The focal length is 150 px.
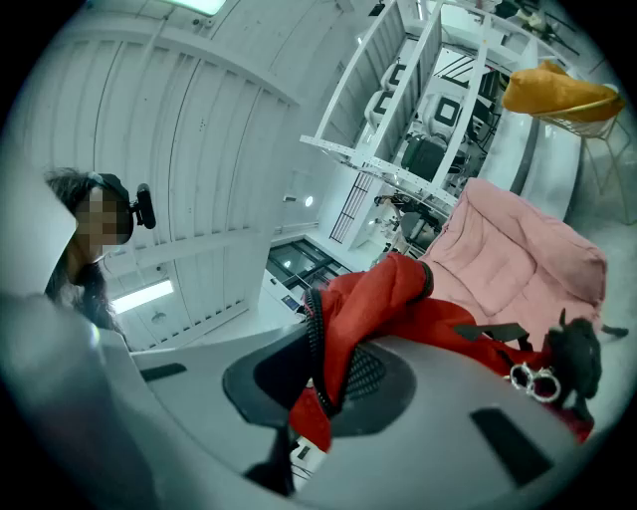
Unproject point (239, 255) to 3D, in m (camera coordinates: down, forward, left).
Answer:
(0.052, 2.191, 1.294)

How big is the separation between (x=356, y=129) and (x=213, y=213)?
69.68 inches

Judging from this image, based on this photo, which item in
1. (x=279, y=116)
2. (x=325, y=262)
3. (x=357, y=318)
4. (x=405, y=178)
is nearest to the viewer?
(x=357, y=318)

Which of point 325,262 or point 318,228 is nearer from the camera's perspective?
point 325,262

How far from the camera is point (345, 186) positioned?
5.793m

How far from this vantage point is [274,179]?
6.236 feet

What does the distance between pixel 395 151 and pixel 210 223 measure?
82.04 inches

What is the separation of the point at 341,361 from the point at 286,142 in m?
2.256

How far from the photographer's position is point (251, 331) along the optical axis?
8.436 feet

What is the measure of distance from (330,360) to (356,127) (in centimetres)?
163.4

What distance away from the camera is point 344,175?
5663 millimetres

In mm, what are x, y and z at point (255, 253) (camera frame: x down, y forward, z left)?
(22, 2376, 1103)

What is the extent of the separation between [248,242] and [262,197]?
727 mm

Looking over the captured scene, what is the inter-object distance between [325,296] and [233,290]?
2973 mm

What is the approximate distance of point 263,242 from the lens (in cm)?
232.3

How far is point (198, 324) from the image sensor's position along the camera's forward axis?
2117 millimetres

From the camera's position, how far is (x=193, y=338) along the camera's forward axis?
1.917 m

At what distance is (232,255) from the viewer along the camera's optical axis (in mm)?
2075

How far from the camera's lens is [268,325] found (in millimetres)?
2803

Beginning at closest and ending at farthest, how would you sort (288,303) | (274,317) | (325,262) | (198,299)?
1. (198,299)
2. (274,317)
3. (288,303)
4. (325,262)

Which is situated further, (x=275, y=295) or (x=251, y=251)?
(x=275, y=295)

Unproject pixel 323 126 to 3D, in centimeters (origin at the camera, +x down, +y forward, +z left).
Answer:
(-85.1, 83.7, -1.6)

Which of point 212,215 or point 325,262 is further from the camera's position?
point 325,262
